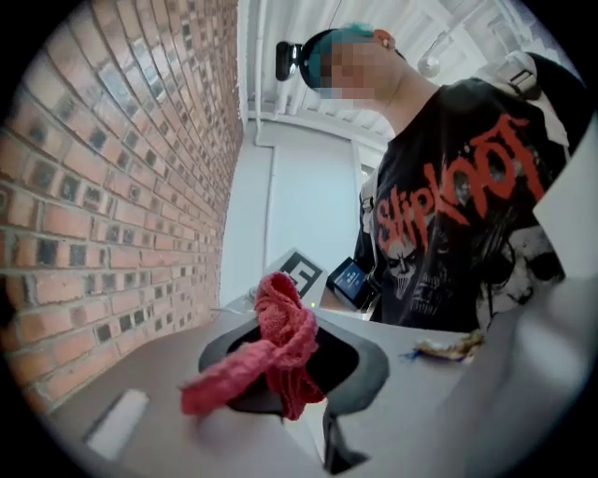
[request] What is the depth value of the surface at (x=178, y=228) in centimeters?
[reply] 50
[request] I'd like to know which is nearer the camera: the surface at (x=236, y=268) or the surface at (x=306, y=242).
[reply] surface at (x=236, y=268)
[request] Say whether the surface at (x=262, y=220) is located less than 50 cm from the camera that shot this.
[reply] No.
[request] I want to know how far the surface at (x=235, y=228) is from the camera. In centimeters, please.
[reply] 118
[request] Range to the surface at (x=279, y=217) in centimeters?
[reply] 128
[request] What is the depth value of the surface at (x=231, y=195) in centimeters?
[reply] 120
[request] What's the straight distance from the surface at (x=236, y=268) over to the surface at (x=306, y=242) in centimeters?
[reply] 66
